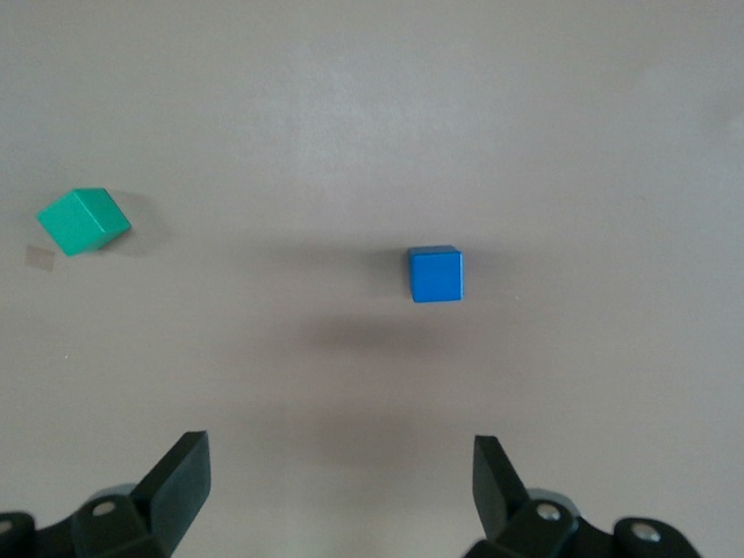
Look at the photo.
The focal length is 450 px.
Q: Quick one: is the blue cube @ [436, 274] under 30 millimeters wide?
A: No
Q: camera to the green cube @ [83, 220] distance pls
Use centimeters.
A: About 42.9 centimeters
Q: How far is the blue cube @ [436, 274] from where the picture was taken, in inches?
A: About 17.7 inches
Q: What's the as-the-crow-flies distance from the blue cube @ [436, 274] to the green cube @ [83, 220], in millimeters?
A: About 346 millimeters
